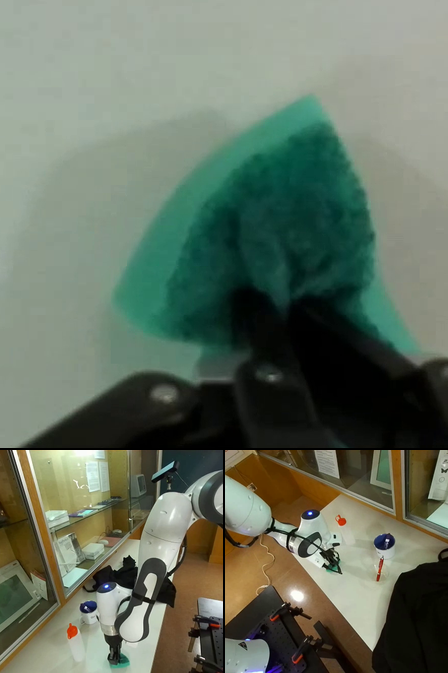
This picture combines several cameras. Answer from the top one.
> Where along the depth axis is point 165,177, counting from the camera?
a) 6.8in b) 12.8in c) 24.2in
a
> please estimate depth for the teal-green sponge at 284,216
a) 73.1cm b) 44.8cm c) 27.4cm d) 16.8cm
d
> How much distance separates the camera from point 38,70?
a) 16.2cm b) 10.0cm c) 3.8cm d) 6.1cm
a
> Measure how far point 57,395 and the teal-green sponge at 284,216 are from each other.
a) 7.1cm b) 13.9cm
a
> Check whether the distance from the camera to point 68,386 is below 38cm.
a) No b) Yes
b
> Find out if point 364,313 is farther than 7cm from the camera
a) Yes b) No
a
